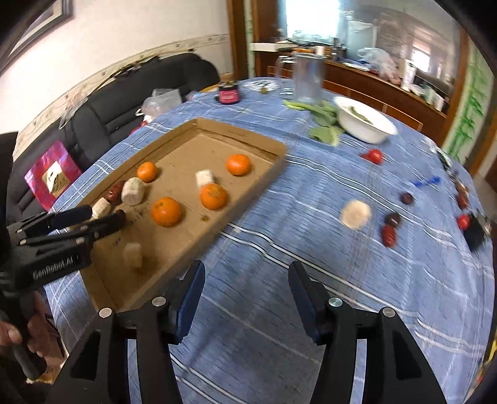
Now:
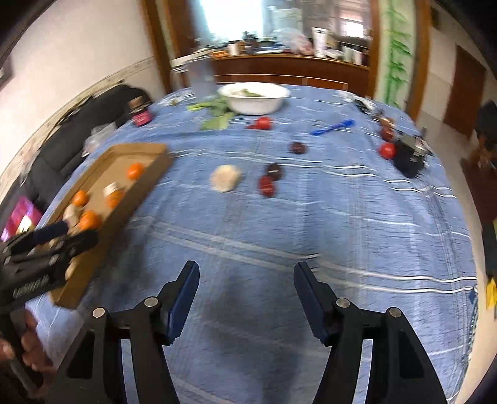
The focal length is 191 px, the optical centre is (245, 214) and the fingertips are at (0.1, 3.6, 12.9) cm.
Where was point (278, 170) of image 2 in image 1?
[398, 221]
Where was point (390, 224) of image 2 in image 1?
[456, 293]
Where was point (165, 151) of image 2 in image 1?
[283, 153]
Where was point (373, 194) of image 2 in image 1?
[451, 264]
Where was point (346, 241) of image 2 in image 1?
[431, 303]
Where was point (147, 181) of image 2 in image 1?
[260, 185]
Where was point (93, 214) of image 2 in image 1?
[174, 203]
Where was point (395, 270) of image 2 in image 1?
[450, 332]
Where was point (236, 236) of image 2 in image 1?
[362, 284]
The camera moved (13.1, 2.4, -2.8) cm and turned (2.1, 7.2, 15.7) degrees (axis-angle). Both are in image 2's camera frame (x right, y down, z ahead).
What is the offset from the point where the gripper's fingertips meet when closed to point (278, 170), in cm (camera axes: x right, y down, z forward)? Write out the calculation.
Match in image 1: (398, 221)
Lens distortion: too large to triangulate
Estimated depth ≈ 24.5 cm
Right of the camera ≈ 4.3 cm
Down from the camera ≈ -5.8 cm
From the fingertips = (right, down, depth) - fingertips = (4.3, -5.8, 24.5) - (0.1, 3.6, 12.9) = (4.2, -9.4, 11.6) cm
Between the fingers? no
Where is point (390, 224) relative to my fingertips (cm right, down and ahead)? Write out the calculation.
Match in image 1: (456, 293)
Lens distortion: too large to triangulate
Estimated depth ≈ 18.6 cm
Right of the camera ≈ 18.0 cm
Down from the camera ≈ 1.2 cm
From the fingertips = (right, down, depth) - fingertips = (18.0, 1.2, 18.6) - (0.1, 3.6, 12.9) = (17.9, -2.4, 5.7) cm
Between the fingers? no
